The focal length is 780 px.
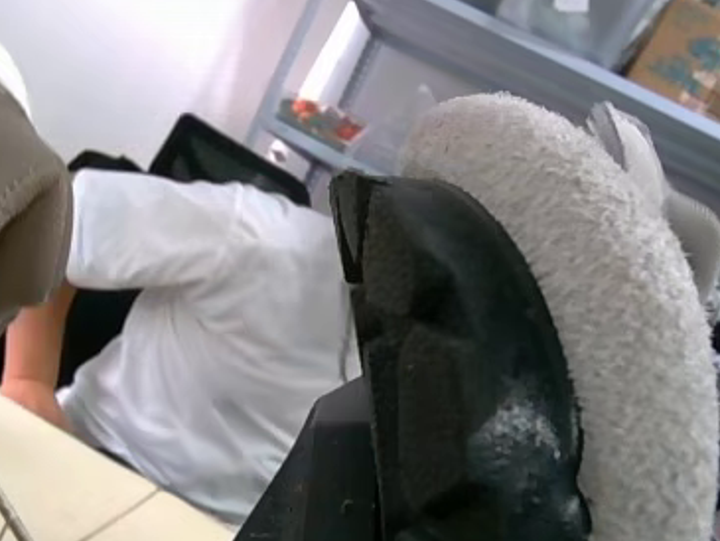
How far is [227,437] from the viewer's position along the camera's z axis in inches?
35.70

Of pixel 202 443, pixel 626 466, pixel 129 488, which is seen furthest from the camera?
pixel 202 443

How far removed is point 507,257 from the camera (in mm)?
63

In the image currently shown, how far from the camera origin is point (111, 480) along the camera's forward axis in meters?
0.64

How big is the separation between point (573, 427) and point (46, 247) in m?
0.14

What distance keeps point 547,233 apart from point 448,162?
0.049 feet

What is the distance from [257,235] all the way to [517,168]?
87.5cm

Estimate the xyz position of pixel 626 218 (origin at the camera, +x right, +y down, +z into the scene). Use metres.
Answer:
(0.020, -0.004, 0.060)

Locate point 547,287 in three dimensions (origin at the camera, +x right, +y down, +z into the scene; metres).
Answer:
(0.015, 0.001, 0.060)

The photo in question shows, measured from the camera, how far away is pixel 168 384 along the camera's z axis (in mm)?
914

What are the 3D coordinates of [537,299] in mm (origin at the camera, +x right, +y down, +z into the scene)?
(14, 2, 60)

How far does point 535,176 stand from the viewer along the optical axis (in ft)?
0.21

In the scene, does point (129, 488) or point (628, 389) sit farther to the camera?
point (129, 488)

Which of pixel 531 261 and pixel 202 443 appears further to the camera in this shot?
pixel 202 443

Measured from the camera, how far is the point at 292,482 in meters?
0.07

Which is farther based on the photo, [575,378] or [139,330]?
[139,330]

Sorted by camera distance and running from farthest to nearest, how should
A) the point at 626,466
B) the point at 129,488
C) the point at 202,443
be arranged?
the point at 202,443, the point at 129,488, the point at 626,466

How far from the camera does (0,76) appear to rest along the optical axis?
187 mm

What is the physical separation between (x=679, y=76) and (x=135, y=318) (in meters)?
1.02

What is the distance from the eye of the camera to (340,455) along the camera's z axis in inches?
2.73

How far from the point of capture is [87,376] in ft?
3.06

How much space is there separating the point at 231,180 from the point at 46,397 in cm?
44.7

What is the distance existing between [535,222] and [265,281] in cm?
87.1
